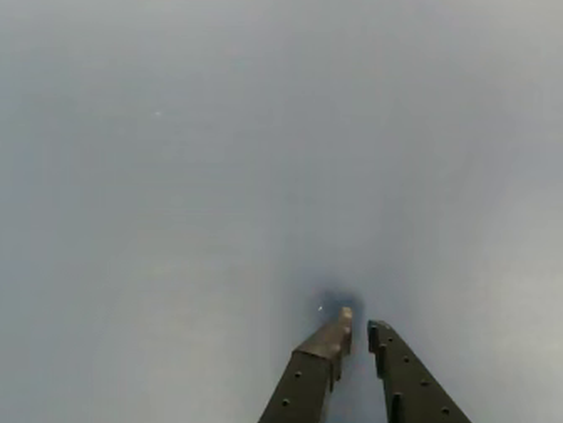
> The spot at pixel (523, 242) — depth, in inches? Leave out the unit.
5.6
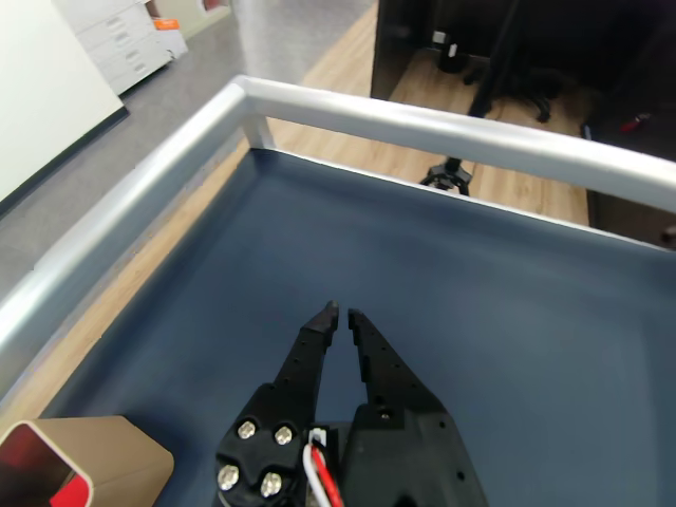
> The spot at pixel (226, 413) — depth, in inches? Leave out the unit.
8.9
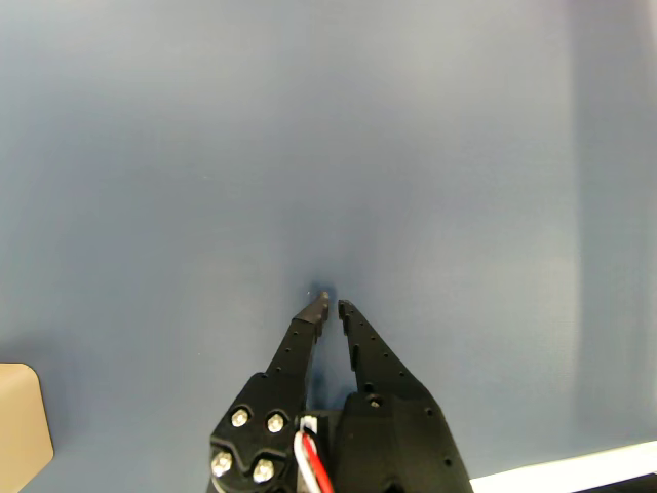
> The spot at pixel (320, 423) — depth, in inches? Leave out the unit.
3.2
